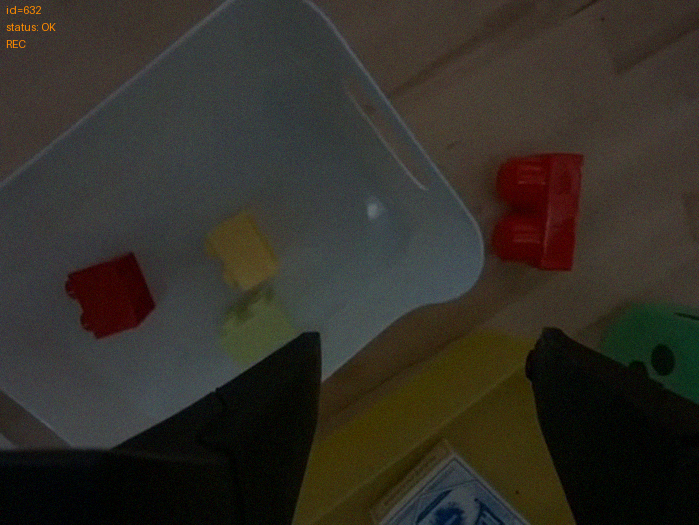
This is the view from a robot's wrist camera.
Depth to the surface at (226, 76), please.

0.240 metres

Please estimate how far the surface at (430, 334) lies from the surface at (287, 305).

0.087 metres

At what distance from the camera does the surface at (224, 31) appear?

0.165 metres

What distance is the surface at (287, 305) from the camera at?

0.263 metres

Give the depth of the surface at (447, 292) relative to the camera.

0.197 metres

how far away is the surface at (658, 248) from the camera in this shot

0.294 metres

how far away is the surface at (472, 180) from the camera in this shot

0.268 metres

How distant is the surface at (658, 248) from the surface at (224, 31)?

0.286 metres

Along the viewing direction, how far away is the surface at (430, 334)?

0.281 metres

